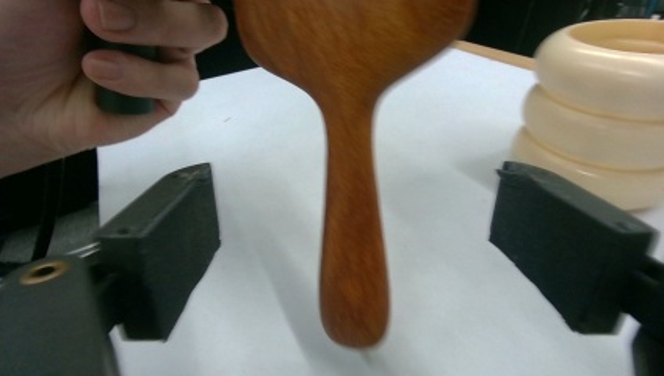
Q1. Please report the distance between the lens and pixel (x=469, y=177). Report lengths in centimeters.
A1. approx. 27 cm

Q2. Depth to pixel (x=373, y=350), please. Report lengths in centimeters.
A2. approx. 16 cm

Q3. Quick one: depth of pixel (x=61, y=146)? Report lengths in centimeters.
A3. approx. 17 cm

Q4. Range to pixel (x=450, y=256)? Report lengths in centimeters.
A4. approx. 21 cm

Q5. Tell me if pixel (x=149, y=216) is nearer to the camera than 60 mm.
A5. no

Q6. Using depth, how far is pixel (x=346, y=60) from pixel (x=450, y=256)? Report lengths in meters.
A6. approx. 0.15 m

